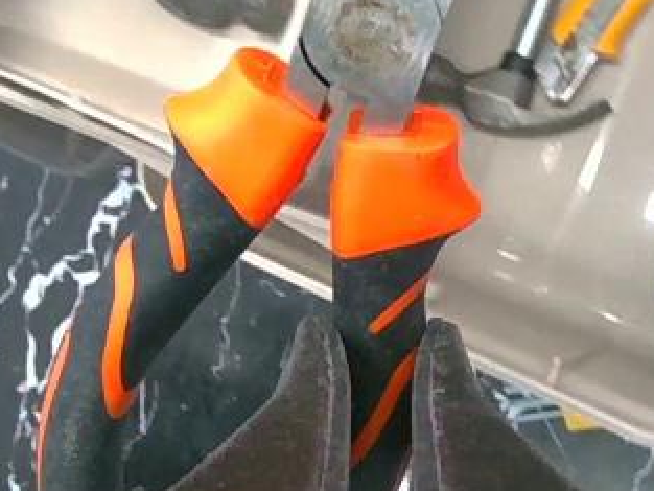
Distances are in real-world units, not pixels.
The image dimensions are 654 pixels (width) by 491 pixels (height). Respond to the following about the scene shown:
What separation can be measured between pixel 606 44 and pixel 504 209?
0.079m

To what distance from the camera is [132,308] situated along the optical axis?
121 millimetres

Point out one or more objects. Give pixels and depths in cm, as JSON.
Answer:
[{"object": "orange pliers", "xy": [391, 26], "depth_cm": 10.9}]

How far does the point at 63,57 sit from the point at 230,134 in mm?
231

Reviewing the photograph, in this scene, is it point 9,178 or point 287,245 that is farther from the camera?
point 9,178

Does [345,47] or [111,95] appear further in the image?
[111,95]

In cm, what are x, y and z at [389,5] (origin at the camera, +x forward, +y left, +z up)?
(10.8, -0.8, 2.9)

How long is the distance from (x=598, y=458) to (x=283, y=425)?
293 mm

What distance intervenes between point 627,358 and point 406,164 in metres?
0.241

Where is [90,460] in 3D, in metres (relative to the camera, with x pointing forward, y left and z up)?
(0.126, 0.032, -0.029)

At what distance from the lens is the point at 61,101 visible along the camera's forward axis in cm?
28.0

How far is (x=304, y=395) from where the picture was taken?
0.106 meters

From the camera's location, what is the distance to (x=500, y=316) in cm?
32.6

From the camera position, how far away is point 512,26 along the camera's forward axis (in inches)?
14.91

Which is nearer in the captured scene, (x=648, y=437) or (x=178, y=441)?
(x=648, y=437)

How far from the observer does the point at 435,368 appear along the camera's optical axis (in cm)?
11.6

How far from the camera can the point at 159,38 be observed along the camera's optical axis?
30.6cm

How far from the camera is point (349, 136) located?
0.117 m
